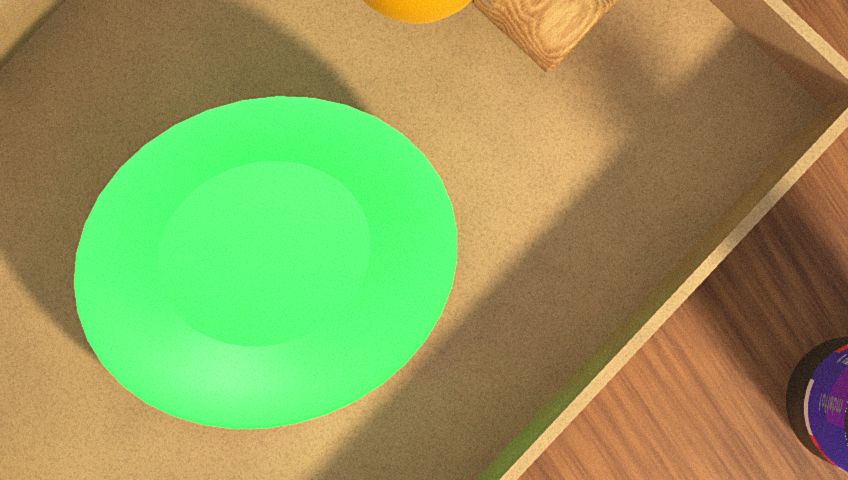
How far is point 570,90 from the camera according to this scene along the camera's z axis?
2.686 ft

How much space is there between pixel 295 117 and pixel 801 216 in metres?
0.246

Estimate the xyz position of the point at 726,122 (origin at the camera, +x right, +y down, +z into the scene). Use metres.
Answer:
(0.140, -0.054, 0.818)

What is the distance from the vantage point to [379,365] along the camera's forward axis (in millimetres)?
812

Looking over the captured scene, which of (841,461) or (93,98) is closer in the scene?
(841,461)

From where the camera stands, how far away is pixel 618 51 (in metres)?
0.819

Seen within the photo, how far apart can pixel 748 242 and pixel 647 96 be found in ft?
0.270

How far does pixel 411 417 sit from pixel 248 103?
17.8 cm

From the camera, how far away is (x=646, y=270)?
0.818m

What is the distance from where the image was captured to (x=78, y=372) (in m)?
0.817

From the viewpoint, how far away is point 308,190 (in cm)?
76.9

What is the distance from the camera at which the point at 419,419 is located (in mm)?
817

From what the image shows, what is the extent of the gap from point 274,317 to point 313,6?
145 mm

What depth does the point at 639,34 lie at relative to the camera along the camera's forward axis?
0.819 metres

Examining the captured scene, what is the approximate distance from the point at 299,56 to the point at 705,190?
198 mm

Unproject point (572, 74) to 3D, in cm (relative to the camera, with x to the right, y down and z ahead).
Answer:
(6.9, -7.7, 81.9)

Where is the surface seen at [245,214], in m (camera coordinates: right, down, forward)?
(-0.077, -0.011, 0.768)

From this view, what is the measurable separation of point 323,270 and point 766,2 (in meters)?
0.226

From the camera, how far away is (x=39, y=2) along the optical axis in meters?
0.787

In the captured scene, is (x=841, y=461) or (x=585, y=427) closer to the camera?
(x=841, y=461)
